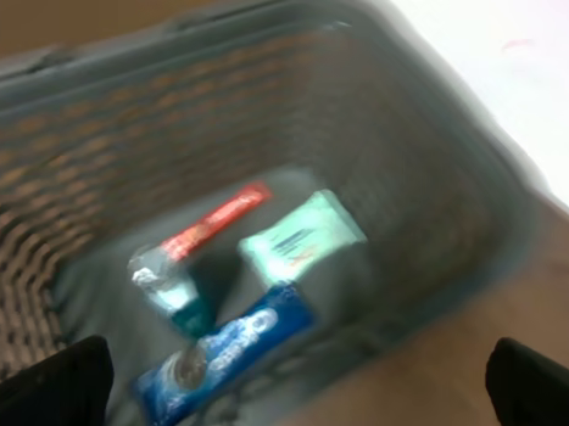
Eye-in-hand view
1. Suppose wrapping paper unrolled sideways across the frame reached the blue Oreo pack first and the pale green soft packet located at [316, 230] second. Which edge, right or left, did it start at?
left
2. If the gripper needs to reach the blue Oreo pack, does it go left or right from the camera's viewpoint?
left
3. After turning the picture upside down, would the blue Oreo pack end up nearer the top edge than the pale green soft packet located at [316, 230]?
yes
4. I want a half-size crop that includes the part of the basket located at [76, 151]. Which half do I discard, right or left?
right
